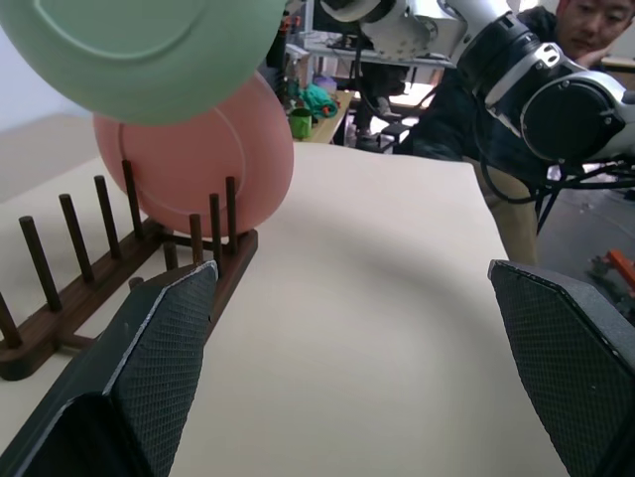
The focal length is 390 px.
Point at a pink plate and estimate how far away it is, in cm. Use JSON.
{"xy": [241, 139], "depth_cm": 32.7}
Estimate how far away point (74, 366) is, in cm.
6.2
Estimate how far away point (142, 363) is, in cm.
6.3
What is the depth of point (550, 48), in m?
0.297
